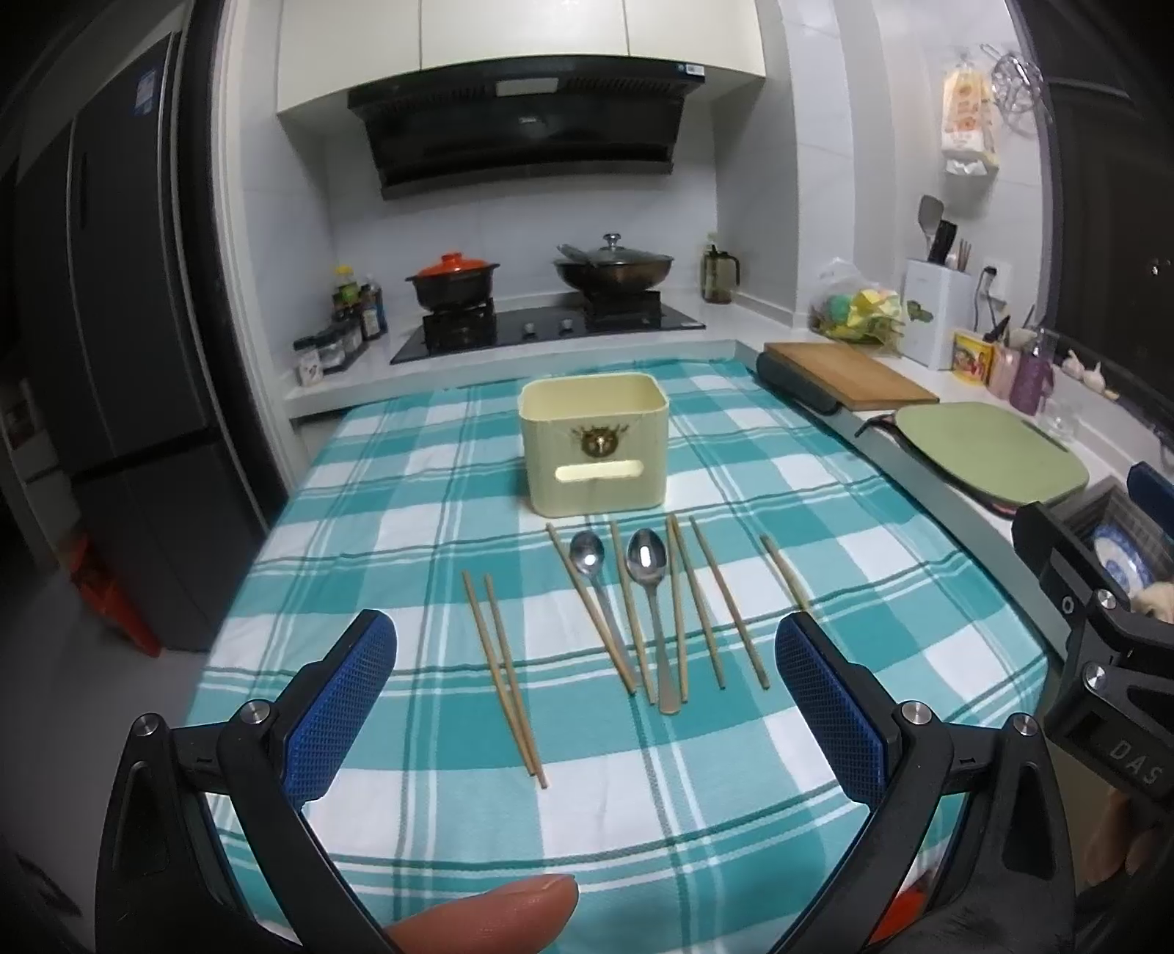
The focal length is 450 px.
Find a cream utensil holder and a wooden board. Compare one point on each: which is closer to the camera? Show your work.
Cream utensil holder: at (593, 432), depth ≈ 46.1 cm
Wooden board: at (845, 372), depth ≈ 67.6 cm
Comparison: 46.1 < 67.6
Closer to the camera: cream utensil holder
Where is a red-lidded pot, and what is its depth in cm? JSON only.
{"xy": [454, 282], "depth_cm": 98.9}
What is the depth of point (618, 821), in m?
0.23
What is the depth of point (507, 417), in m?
0.75
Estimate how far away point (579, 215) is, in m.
1.24
